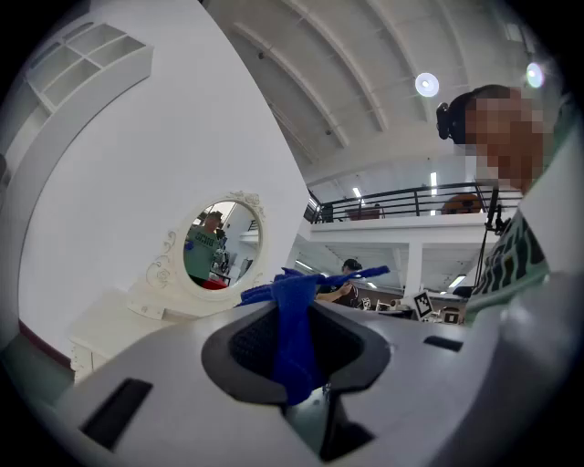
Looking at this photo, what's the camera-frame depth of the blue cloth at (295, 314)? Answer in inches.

The camera is 4 in from the blue cloth at (295, 314).

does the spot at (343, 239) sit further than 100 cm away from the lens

Yep.

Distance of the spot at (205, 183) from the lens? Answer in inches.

About 28 in.

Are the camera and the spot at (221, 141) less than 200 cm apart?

Yep.

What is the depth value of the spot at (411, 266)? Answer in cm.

About 176 cm from the camera.

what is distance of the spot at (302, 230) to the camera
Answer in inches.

Approximately 141 in.

